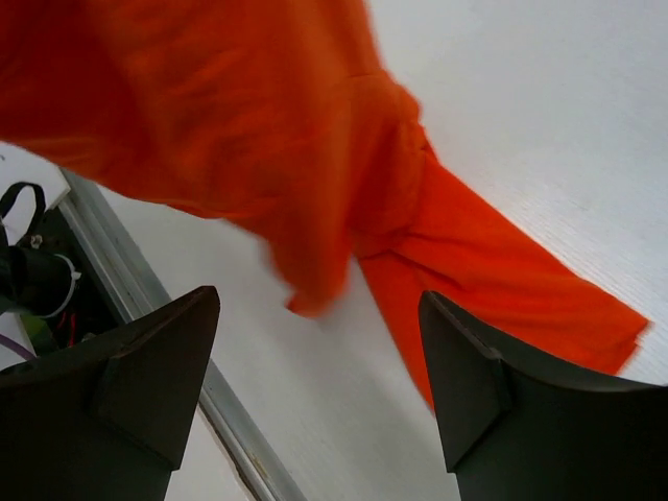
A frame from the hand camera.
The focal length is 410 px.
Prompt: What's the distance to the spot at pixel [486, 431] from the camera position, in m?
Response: Maybe 0.085 meters.

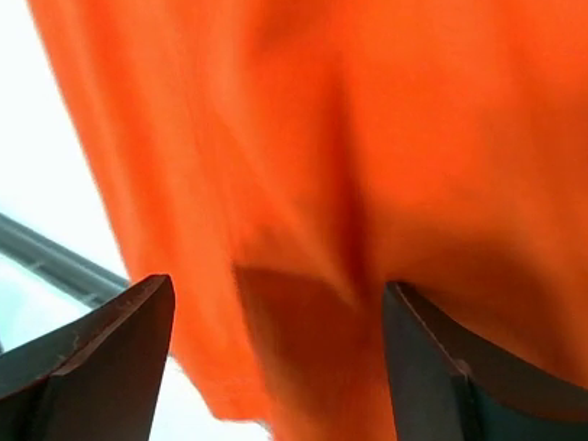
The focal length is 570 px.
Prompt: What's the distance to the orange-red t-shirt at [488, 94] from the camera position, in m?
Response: Maybe 0.110 meters.

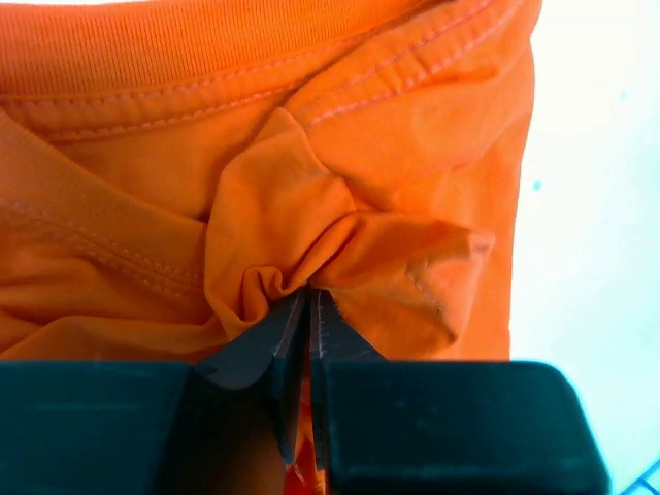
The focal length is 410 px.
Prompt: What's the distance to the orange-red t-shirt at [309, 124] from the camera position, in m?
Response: Maybe 0.124 meters.

